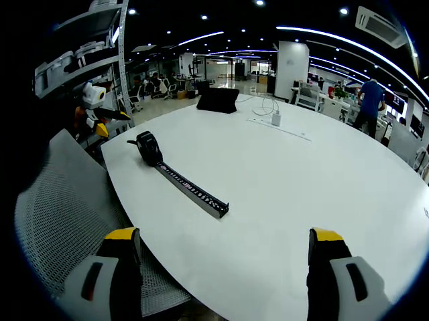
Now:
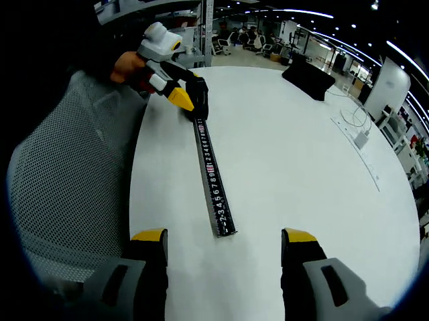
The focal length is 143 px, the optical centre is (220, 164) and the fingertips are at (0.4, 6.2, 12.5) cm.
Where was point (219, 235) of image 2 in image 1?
[220, 216]
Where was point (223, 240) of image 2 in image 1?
[224, 217]
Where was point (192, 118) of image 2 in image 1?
[152, 164]
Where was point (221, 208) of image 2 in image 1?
[209, 200]
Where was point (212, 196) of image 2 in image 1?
[199, 197]
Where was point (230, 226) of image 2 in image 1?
[223, 205]
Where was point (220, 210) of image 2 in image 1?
[210, 201]
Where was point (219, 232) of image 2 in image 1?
[218, 212]
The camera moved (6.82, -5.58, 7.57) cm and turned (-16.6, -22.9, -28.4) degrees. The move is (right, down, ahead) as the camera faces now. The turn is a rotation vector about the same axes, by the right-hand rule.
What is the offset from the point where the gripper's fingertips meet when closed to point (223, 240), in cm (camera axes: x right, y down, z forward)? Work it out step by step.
Same point in image 1: (224, 217)
Lens distortion: too large to triangulate
Depth by eye ~ 16.6 cm
Right of the camera ~ 0.5 cm
Down from the camera ~ 9.8 cm
Offset = (right, down, depth) - fingertips = (0.5, 9.8, 16.6) - (0.4, 6.2, 12.5) = (0.1, 3.6, 4.1) cm
Would closing now pinch that exact spot? no
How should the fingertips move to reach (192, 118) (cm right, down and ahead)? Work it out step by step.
Same point in image 1: (152, 164)
Lens distortion: too large to triangulate
Depth by eye ~ 29.1 cm
Right of the camera ~ -6.0 cm
Down from the camera ~ -10.0 cm
Offset = (right, down, depth) - fingertips = (-6.0, -10.0, 29.1) - (0.4, 6.2, 12.5) = (-6.4, -16.2, 16.6) cm
Would closing now pinch that exact spot? no
